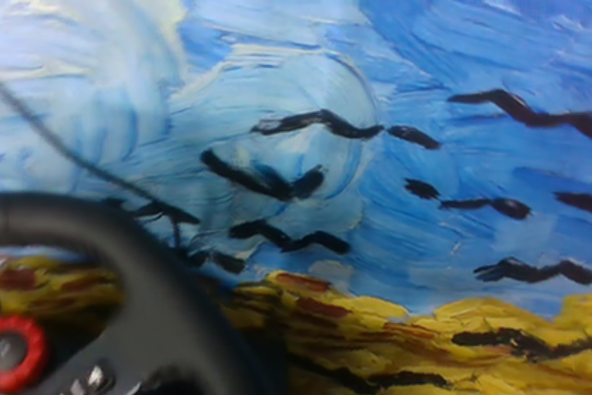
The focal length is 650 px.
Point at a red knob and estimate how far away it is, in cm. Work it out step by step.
Pixel: (7, 348)
Opposite edges: (9, 316), (9, 392)
Size in the image = 392 - 316 = 76 px
Real size ≈ 3.6 cm
Depth = focal length · real size / size in the image = 650 · 3.6 / 76 = 30.8 cm
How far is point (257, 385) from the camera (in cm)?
29.8
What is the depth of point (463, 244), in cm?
36.9
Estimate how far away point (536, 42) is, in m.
0.31
